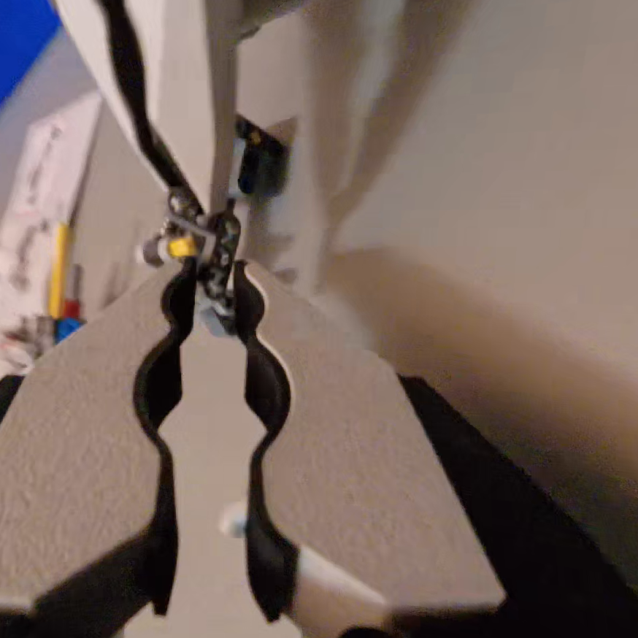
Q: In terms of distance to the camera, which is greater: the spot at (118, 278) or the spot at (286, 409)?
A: spot at (118, 278)
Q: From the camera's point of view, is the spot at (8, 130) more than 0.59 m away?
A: No
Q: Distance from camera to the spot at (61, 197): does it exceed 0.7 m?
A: No
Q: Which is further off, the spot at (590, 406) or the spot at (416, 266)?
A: spot at (416, 266)
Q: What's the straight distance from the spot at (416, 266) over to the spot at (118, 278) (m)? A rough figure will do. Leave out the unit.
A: 0.15
